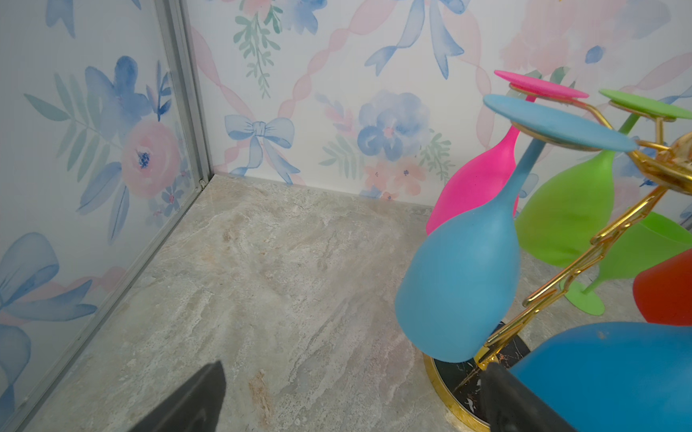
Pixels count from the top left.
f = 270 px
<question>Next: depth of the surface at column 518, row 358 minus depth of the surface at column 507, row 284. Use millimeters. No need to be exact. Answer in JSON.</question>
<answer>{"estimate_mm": 172}</answer>
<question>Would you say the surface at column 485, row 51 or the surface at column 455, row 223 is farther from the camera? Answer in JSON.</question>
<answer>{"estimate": "surface at column 485, row 51"}</answer>
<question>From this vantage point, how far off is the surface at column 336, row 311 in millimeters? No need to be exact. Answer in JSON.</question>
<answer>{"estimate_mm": 387}</answer>
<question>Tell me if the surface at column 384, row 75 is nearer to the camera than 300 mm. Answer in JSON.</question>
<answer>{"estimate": false}</answer>
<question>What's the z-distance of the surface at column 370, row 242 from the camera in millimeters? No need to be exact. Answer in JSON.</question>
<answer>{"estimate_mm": 506}</answer>
